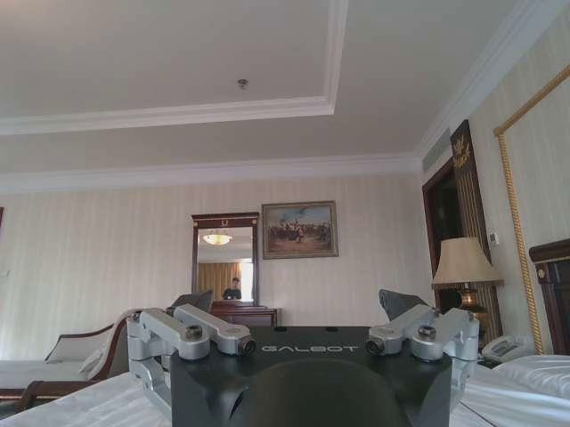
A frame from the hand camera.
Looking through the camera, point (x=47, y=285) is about 375.6 cm away.
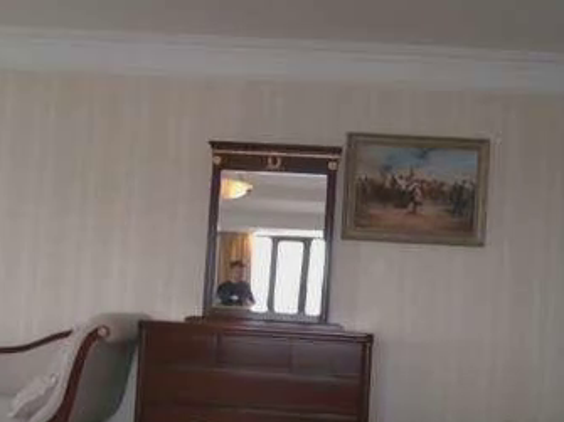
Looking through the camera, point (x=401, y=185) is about 369.5 cm away.
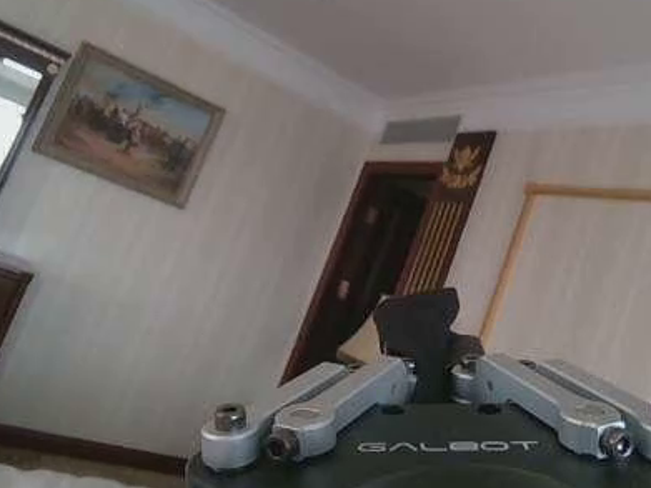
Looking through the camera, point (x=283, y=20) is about 340.7 cm away.
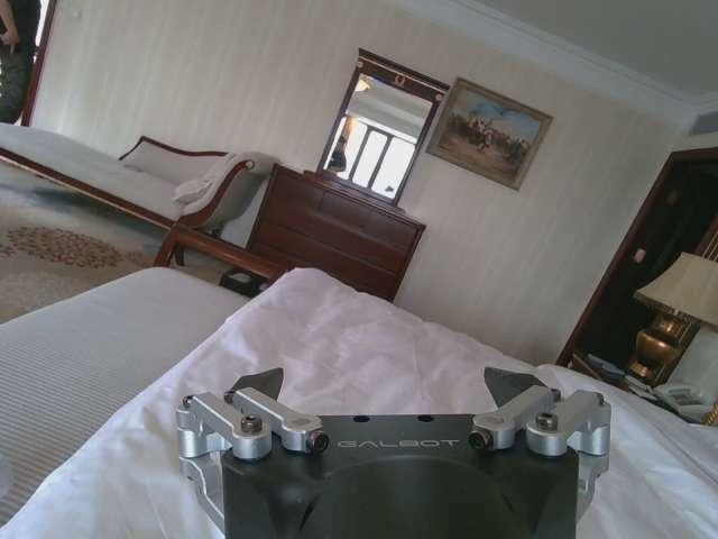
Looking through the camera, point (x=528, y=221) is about 351.6 cm away.
